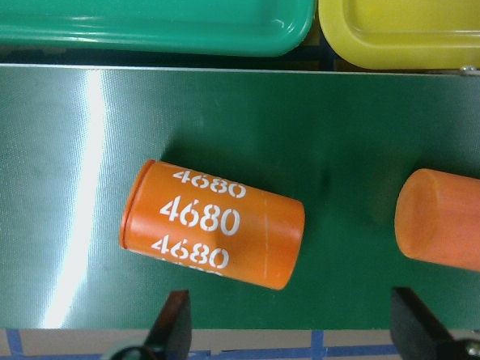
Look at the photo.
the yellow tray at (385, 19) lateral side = right
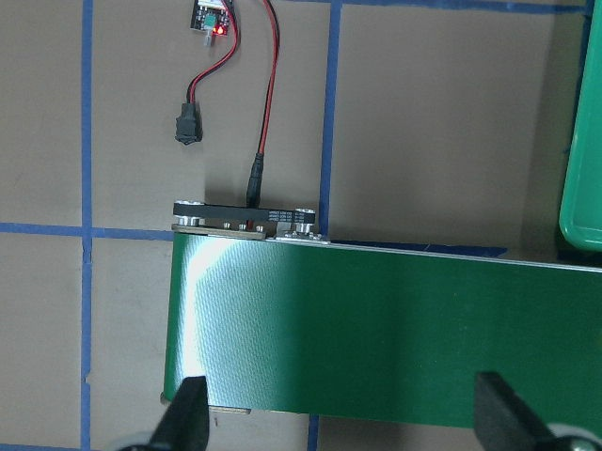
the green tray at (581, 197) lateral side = right
